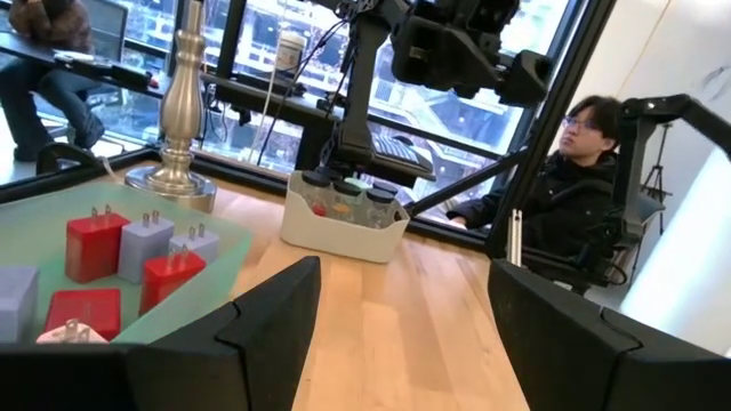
State the lateral offset of the green tray seen at column 34, row 217 with respect to the gripper tips. Give it in inches.
Maybe 12.9in to the left.
Is the red plug block seen at column 93, row 306 on the left or right of the gripper as seen in the photo?
Left.
would 6in of forward travel leave the gripper short of the green tray seen at column 34, row 217
Yes
What up/down adjustment of the end effector, in its own frame, centers it on the red plug block seen at column 93, row 306? Give it in inches.
Target offset 4.5in down.
What's the along-axis gap between the gripper tips and the red plug block seen at column 93, row 306? Give it in inches.
It's 5.8in.
